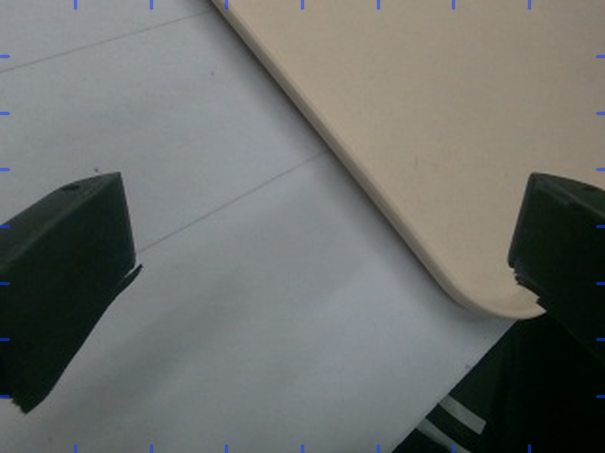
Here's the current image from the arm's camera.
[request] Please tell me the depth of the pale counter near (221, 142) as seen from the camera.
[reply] 0.174 m
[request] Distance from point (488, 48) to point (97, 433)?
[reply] 0.261 m
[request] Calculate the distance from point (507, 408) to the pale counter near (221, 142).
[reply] 0.160 m
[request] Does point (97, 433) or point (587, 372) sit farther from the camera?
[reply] point (587, 372)
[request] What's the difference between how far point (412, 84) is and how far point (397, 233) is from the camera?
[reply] 0.027 m
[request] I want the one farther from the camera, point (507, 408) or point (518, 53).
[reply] point (518, 53)
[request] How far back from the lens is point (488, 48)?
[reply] 0.234 m
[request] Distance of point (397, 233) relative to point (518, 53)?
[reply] 0.146 m
